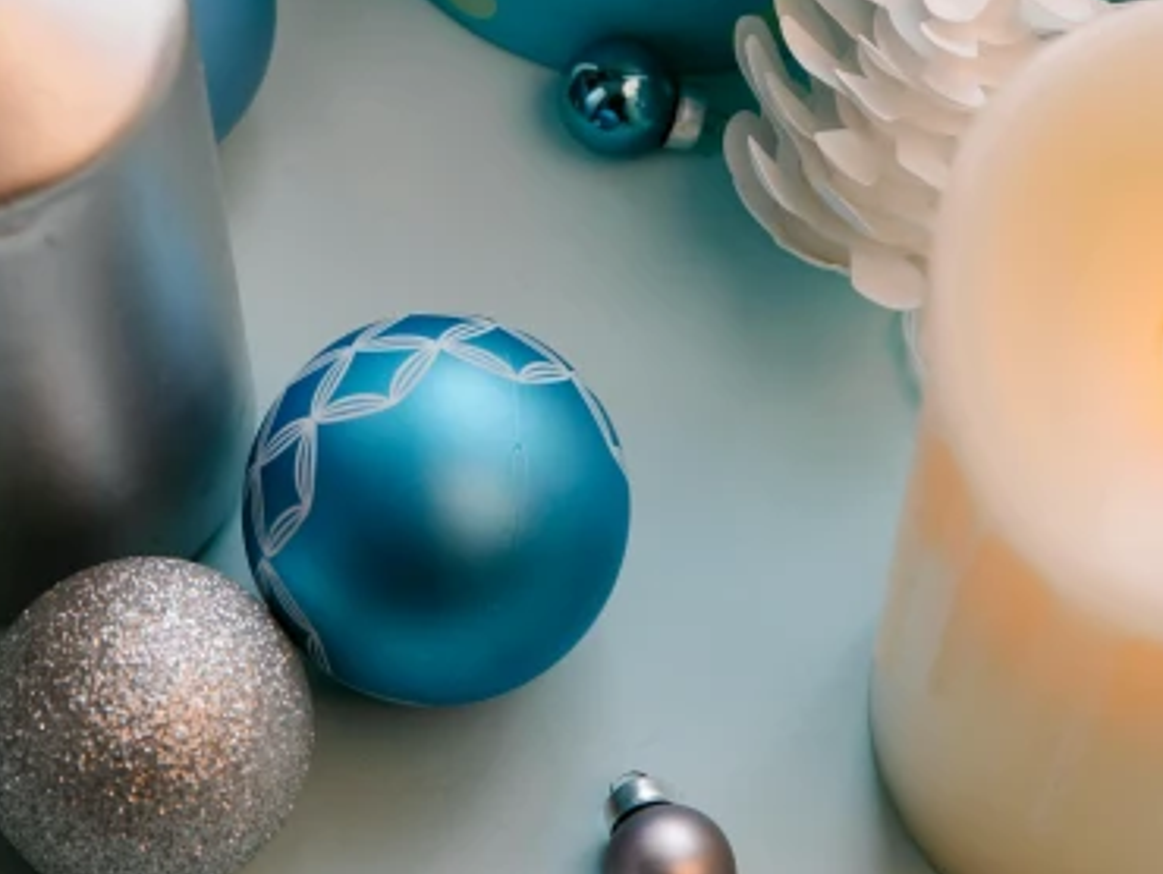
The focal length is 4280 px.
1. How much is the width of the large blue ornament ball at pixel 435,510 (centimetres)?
About 5.6 centimetres across.
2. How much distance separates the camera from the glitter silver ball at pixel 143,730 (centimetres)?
It's roughly 59.9 centimetres from the lens.
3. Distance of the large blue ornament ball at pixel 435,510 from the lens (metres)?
The large blue ornament ball at pixel 435,510 sits about 0.613 metres away.
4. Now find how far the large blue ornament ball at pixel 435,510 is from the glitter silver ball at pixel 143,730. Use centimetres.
Estimated: 5.2 centimetres.
